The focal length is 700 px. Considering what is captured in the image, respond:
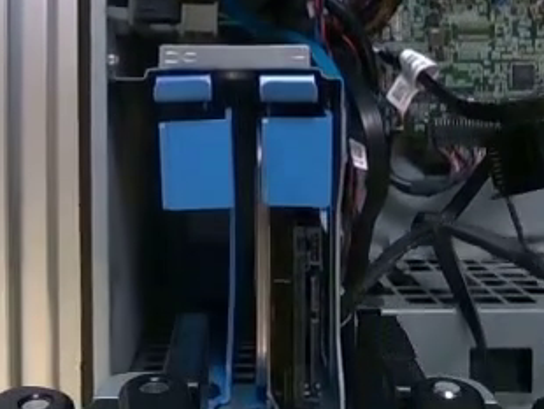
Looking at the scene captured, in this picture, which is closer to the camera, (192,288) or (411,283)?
(411,283)

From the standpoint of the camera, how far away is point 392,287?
0.30 meters

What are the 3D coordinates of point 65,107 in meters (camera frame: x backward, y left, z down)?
(-0.350, 0.107, -0.050)

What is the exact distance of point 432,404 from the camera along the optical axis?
0.11m

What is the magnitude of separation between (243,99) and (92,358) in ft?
0.28

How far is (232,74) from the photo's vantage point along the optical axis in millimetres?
201

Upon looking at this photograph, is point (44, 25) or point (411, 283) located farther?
point (44, 25)

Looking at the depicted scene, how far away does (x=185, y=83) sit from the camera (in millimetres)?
193

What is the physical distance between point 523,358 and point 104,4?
0.20 meters

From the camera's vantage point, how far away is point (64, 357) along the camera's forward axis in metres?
0.37

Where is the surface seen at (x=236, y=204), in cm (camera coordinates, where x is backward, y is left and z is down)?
(-21.4, 1.1, 0.0)

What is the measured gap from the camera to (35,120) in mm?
350

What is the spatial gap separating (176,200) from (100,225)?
2.3cm

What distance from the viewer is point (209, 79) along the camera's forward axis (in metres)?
0.20

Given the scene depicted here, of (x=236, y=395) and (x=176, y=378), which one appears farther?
(x=236, y=395)

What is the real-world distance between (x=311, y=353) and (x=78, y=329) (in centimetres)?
18.8

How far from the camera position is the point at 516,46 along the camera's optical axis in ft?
1.10
